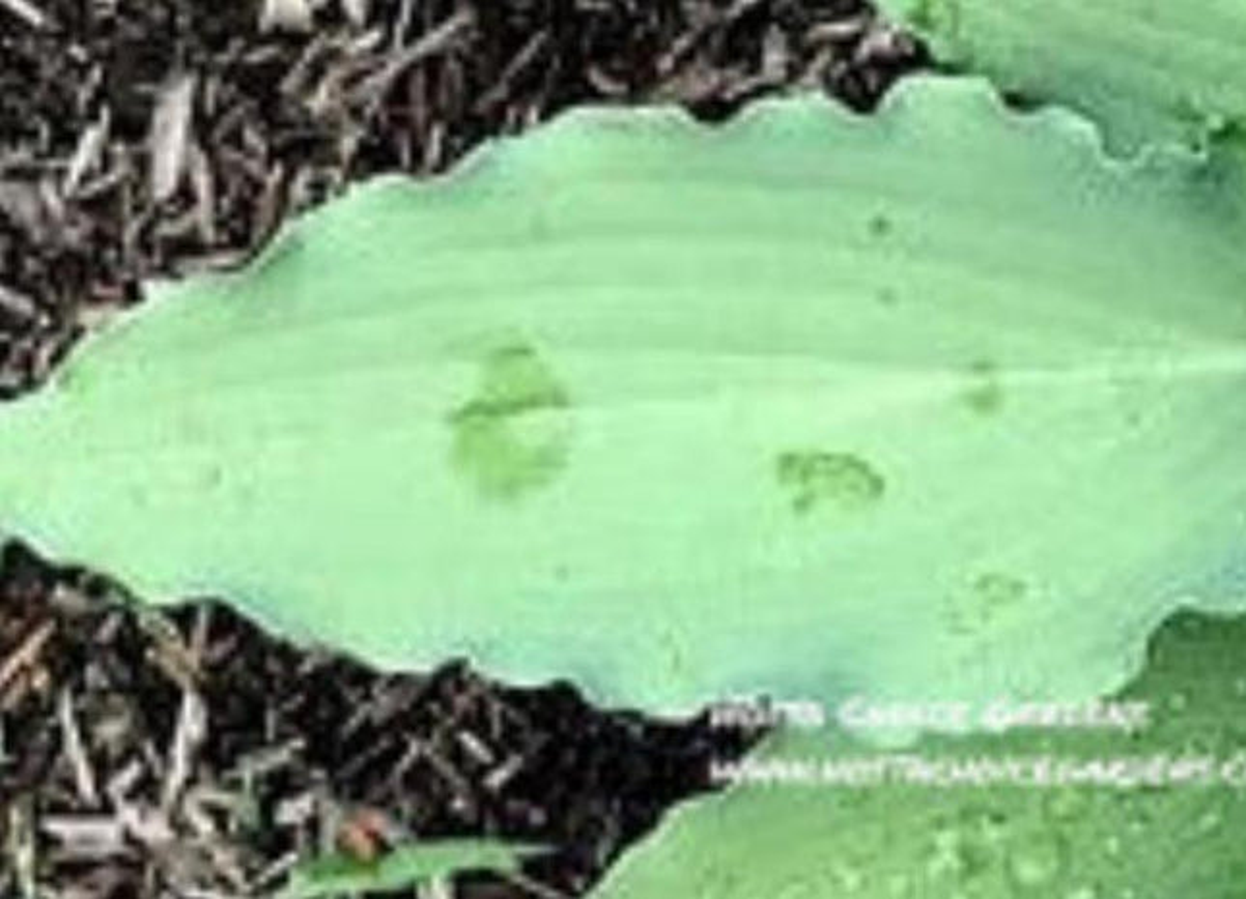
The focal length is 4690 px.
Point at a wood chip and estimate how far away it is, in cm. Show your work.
Location: (170, 136)
Edge pixels: (159, 202), (182, 74)
Apparent size = sqrt((182 - 159)**2 + (202 - 74)**2) = 130 px
Physical size ~ 3.1 cm
Distance = focal length * physical size / apparent size = 4690 * 3.1 / 130 = 111.8 cm
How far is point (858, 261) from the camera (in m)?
0.83
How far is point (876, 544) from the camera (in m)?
0.81
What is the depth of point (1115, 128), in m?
0.88
